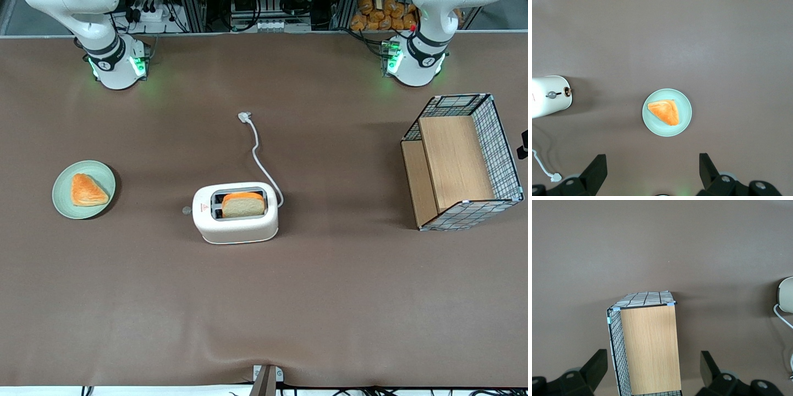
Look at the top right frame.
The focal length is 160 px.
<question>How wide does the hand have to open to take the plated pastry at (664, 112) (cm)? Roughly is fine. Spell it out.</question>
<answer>ten centimetres</answer>
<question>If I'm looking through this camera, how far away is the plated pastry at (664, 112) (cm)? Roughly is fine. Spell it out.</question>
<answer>sixty-two centimetres</answer>
